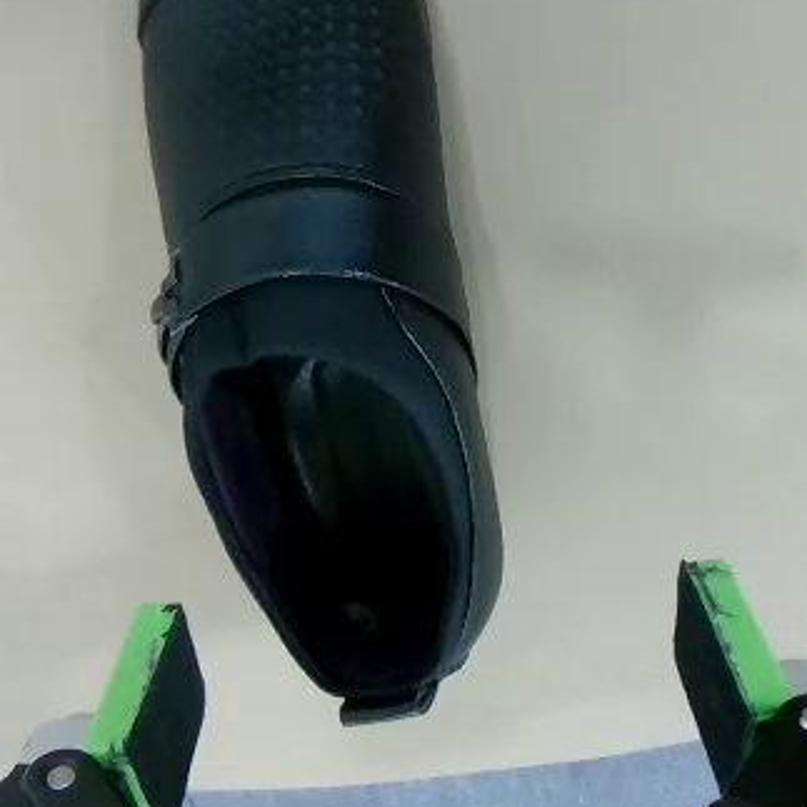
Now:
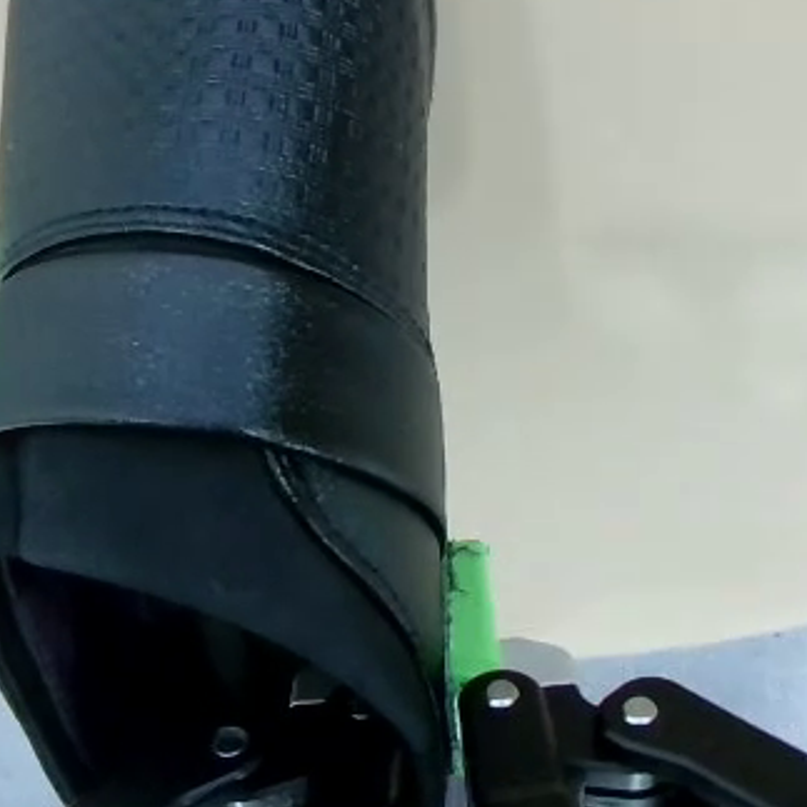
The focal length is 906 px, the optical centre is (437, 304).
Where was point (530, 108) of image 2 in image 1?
[479, 255]
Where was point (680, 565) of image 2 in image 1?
[641, 675]
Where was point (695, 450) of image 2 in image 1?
[651, 571]
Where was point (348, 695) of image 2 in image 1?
on the gripper
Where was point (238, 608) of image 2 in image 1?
on the gripper
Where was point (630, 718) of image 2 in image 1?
on the gripper
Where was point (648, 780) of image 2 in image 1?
on the gripper
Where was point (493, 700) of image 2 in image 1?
on the gripper
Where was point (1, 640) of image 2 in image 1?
on the gripper
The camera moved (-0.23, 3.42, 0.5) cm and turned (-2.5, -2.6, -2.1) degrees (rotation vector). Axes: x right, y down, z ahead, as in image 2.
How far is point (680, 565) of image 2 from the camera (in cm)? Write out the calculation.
Same point in image 1: (641, 675)
Lens distortion: too large to triangulate
Estimated depth ≈ 31.9 cm
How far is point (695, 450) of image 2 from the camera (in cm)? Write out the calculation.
Same point in image 1: (651, 571)
Lens distortion: too large to triangulate
Estimated depth ≈ 30.4 cm
